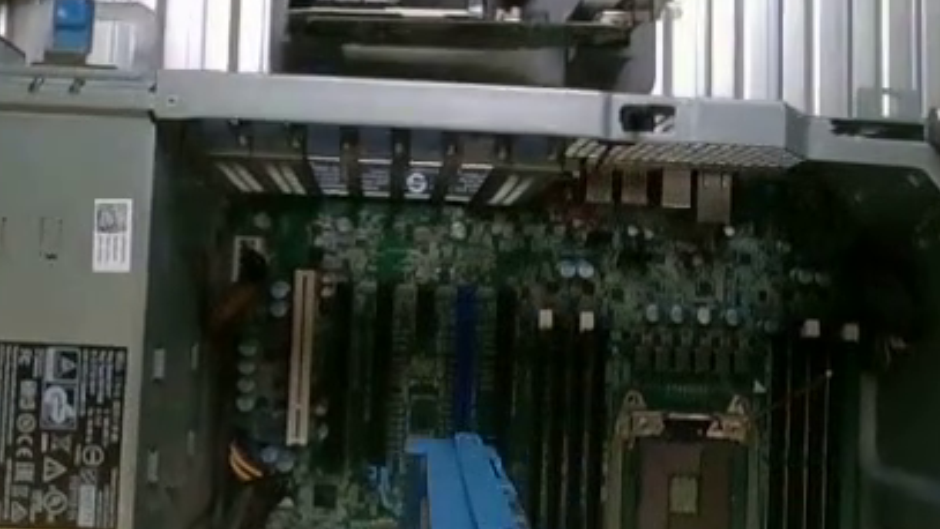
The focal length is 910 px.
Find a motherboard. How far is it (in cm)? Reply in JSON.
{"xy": [640, 359], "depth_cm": 46.3}
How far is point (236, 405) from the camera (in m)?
0.455
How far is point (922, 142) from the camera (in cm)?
34.1
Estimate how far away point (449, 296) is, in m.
0.466
